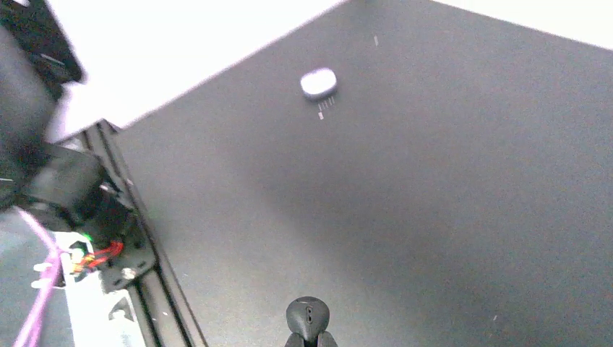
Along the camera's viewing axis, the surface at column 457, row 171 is 40.0 centimeters out.
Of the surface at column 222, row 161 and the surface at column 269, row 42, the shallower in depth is the surface at column 222, row 161.
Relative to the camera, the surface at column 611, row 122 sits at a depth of 39.7 centimeters.
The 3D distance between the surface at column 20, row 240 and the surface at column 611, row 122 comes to 85.4 centimeters.
